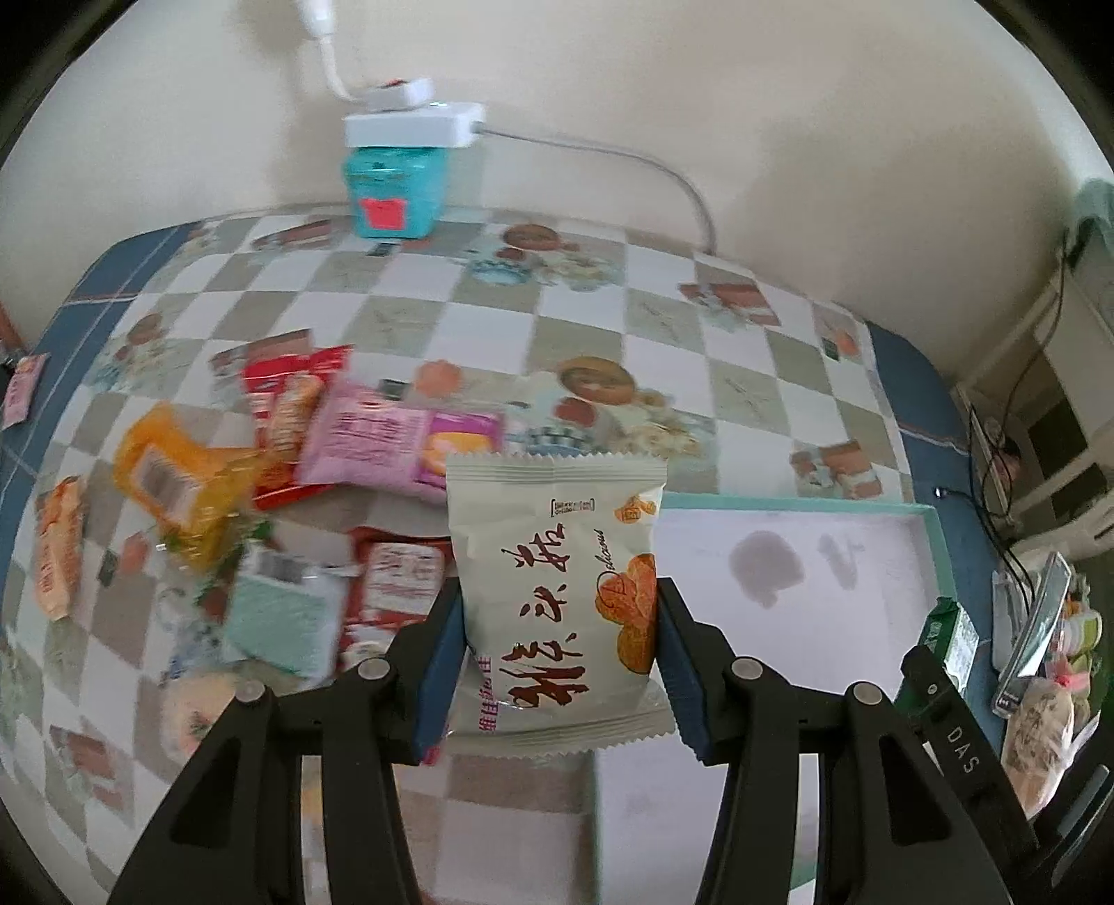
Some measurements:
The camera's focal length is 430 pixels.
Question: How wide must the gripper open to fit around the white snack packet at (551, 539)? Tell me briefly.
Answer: Probably around 49 mm.

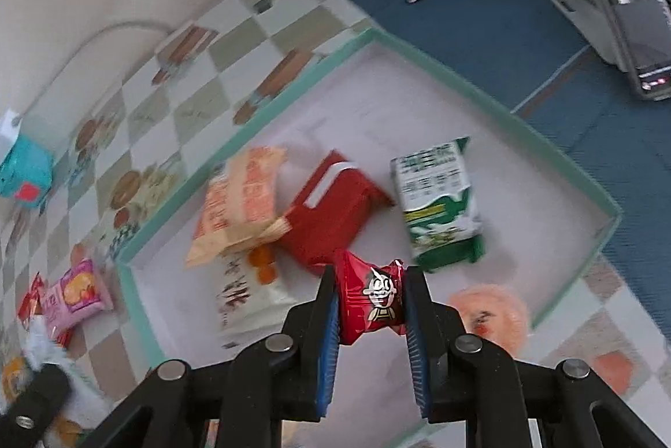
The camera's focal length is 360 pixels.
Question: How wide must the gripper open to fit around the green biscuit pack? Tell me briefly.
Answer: Probably around 41 mm.

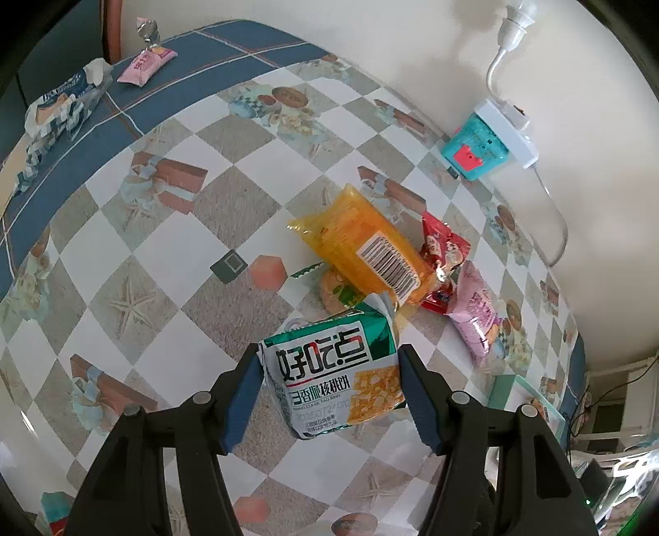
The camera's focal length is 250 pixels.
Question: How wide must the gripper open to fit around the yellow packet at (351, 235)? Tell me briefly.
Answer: Probably around 49 mm.

